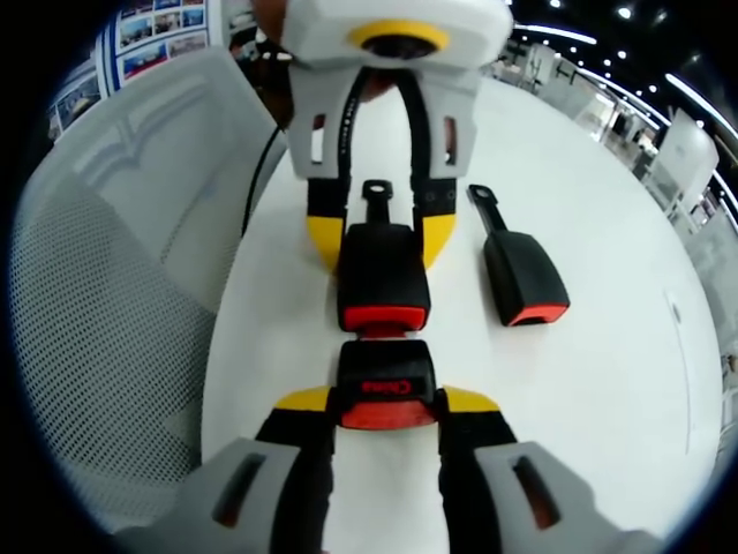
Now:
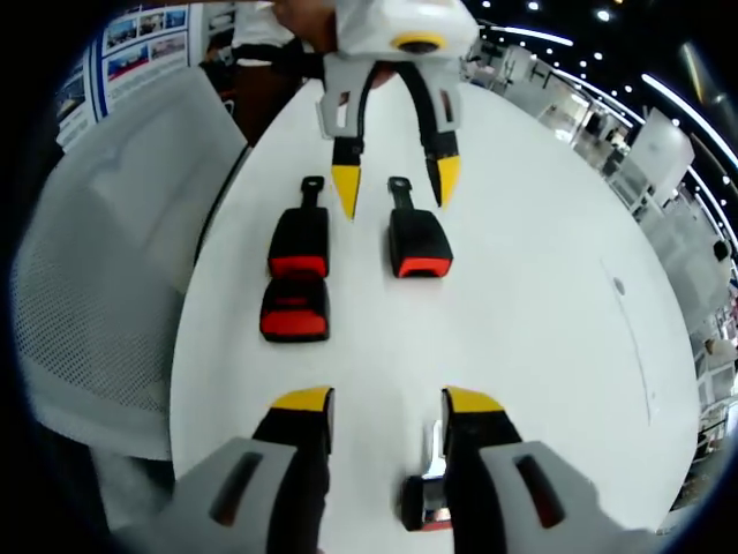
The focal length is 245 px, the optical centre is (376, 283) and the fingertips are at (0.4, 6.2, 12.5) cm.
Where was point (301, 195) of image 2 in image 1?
[364, 205]
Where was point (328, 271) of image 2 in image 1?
[423, 323]
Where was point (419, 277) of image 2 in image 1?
[527, 325]
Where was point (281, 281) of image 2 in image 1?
[362, 342]
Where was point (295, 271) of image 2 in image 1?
[378, 324]
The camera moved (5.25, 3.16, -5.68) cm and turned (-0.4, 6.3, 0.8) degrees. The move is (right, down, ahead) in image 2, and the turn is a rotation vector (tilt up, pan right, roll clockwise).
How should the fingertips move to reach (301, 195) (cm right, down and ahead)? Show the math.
In image 1: (364, 205)
Lens distortion: too large to triangulate
Depth by eye ≈ 26.5 cm
Right of the camera ≈ -8.8 cm
Down from the camera ≈ -10.3 cm
Offset = (right, down, depth) − fingertips = (-8.8, -10.3, 26.5) − (0.4, 6.2, 12.5) = (-9.2, -16.5, 14.0) cm
Would closing now pinch that exact spot? no
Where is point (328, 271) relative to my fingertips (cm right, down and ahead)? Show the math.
In image 1: (423, 323)
Lens distortion: small
With the camera's turn undone = (423, 323) rotated by (0.4, -6.3, -0.8) degrees = (396, 320)
Parallax in x = 396 − 328 = 68 px
Pixels from centre = 396 − 376 = 20 px
Depth = (focal length × move right − pixels from centre × move ahead) / parallax = (245 × 5.25 − 20 × (-5.68)) / 68 = (1286.25 − (-113.6)) / 68 = 1399.85 / 68 = 20.6 cm
Right of the camera = (x − centre x) × depth / focal length = (328 − 376) × 20.6 / 245 = -4.0 cm
Down from the camera = (y − centre y) × depth / focal length = (271 − 283) × 20.6 / 245 = -1.0 cm
Offset = (right, down, depth) − fingertips = (-4.0, -1.0, 20.6) − (0.4, 6.2, 12.5) = (-4.4, -7.2, 8.1) cm
Would closing now pinch that exact spot? no
